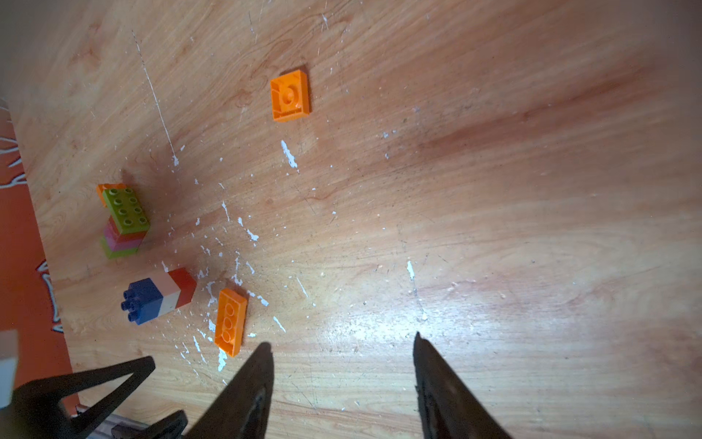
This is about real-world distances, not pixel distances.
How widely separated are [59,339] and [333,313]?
792 mm

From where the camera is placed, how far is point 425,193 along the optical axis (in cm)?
17.4

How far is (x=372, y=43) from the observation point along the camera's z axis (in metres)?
0.181

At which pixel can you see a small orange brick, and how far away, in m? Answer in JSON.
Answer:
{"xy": [289, 96], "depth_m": 0.205}

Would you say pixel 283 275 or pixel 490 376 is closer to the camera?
pixel 490 376

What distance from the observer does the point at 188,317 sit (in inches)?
12.83

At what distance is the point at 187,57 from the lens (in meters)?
0.274

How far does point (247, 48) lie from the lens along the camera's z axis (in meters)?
0.234

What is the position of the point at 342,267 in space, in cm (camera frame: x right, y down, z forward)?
(-0.1, 4.3, 21.1)

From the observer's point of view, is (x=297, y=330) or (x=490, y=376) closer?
(x=490, y=376)

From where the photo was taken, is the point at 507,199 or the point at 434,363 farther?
the point at 507,199

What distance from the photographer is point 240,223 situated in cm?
26.2

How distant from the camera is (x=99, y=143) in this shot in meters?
0.388

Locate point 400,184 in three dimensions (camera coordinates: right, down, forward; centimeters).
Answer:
(4.2, -2.1, 18.1)

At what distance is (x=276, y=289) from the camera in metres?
0.249

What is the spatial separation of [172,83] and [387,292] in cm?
32.5

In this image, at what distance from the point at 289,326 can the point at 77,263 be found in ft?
1.718

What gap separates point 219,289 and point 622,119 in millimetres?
357
